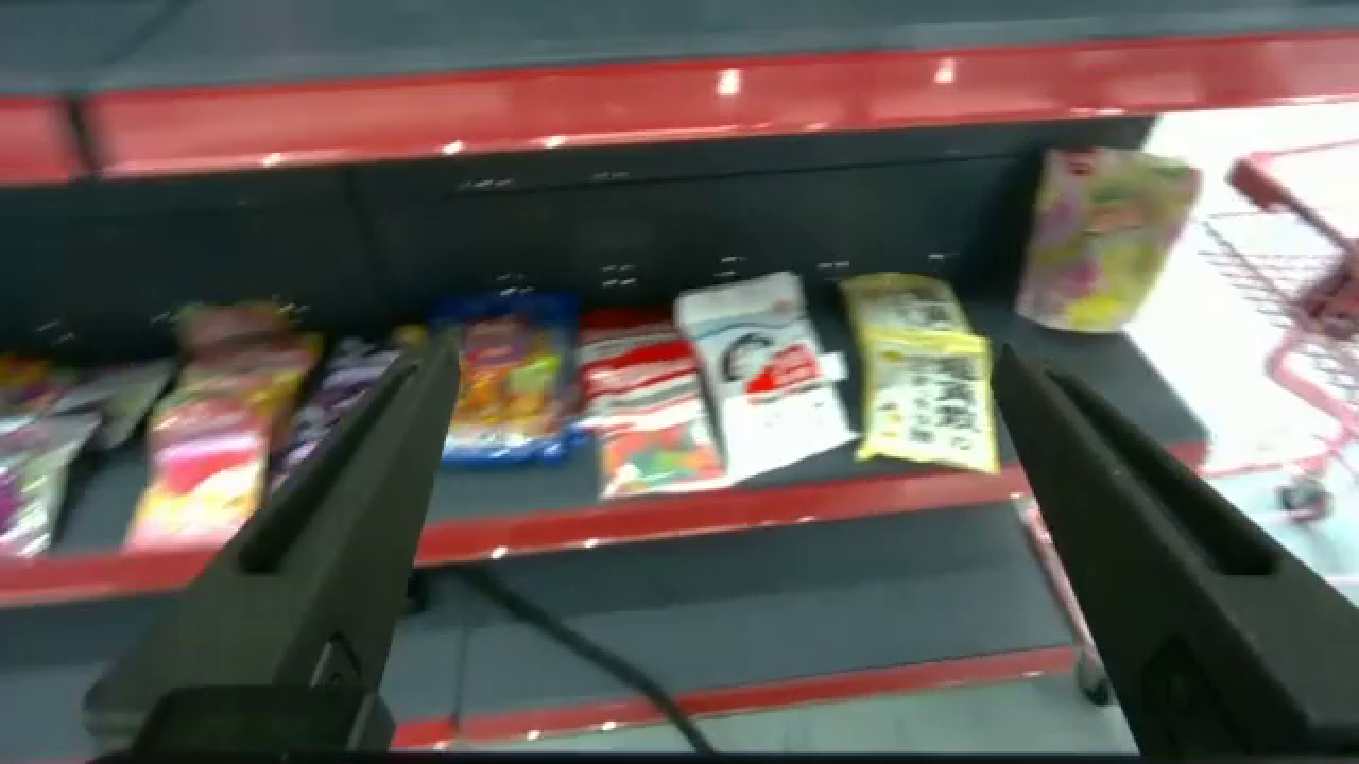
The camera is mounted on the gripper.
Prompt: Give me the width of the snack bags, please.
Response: Approximately 12.3 cm.

